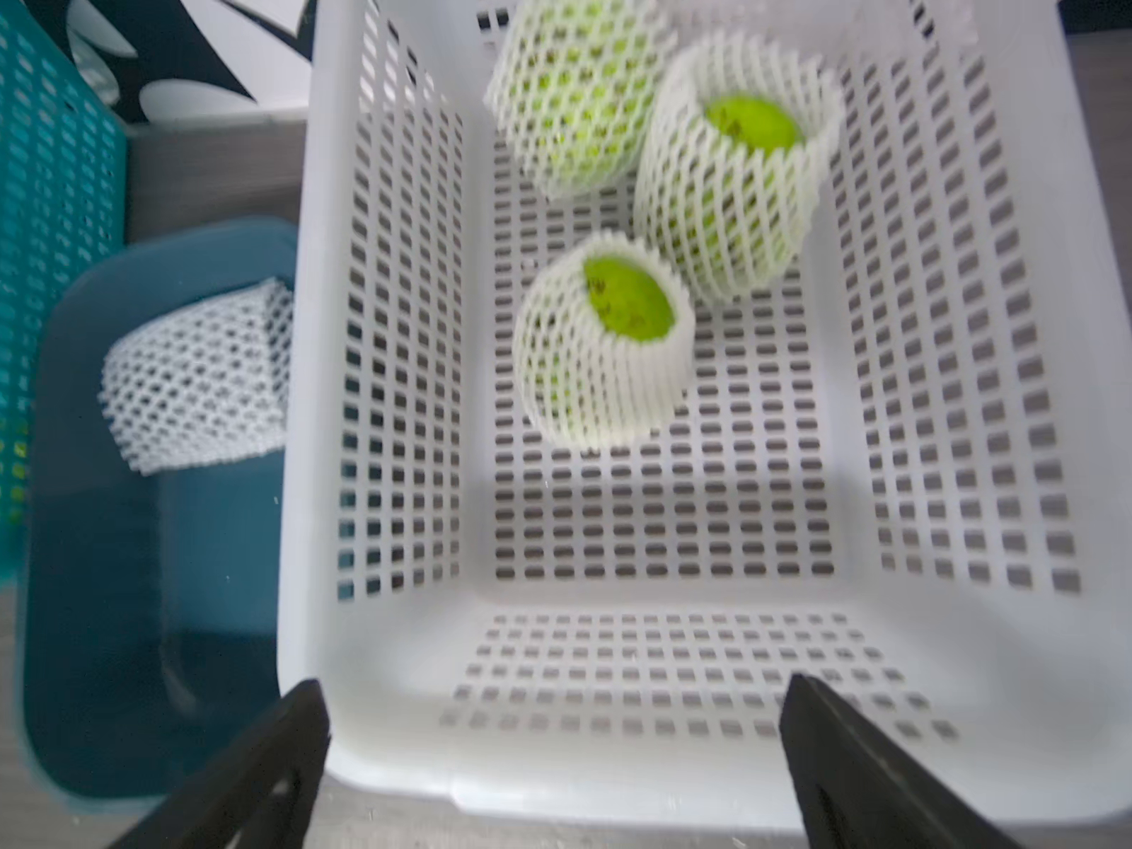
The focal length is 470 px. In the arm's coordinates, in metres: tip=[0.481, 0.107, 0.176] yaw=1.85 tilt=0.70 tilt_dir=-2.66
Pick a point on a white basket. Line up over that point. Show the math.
White basket: at (645, 771)
Spot straight below the gripper: (616, 610)
Offset right in the image ≈ 0.014 m
Offset up in the image ≈ -0.032 m
Image right, in the arm's axes = (cos(yaw), sin(yaw)) = (cos(1.85), sin(1.85)) = (-0.276, 0.961)
Image up, in the arm's axes = (-sin(yaw), cos(yaw)) = (-0.961, -0.276)
Move = offset right × image right + offset up × image up = 0.014 × (-0.276, 0.961) + (-0.032) × (-0.961, -0.276) = (0.027, 0.022) m
Goal = tip + move = (0.481, 0.107) + (0.027, 0.022) = (0.508, 0.129) m
Distance to move = √(0.027² + 0.022²) = 0.035 m
Lined up to begin with (within 0.02 m)? 0.035 ≥ 0.02, so no
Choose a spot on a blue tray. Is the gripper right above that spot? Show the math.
Blue tray: at (133, 623)
Spot straight below the gripper: (616, 610)
Offset right in the image ≈ -0.256 m
Offset up in the image ≈ -0.013 m
Image right, in the arm's axes = (cos(yaw), sin(yaw)) = (cos(1.85), sin(1.85)) = (-0.276, 0.961)
Image up, in the arm's axes = (-sin(yaw), cos(yaw)) = (-0.961, -0.276)
Move = offset right × image right + offset up × image up = -0.256 × (-0.276, 0.961) + (-0.013) × (-0.961, -0.276) = (0.083, -0.242) m
Goal = tip + move = (0.481, 0.107) + (0.083, -0.242) = (0.564, -0.135) m
Distance to move = √(0.083² + (-0.242)²) = 0.256 m
Lined up (within 0.02 m)? 0.256 ≥ 0.02, so no
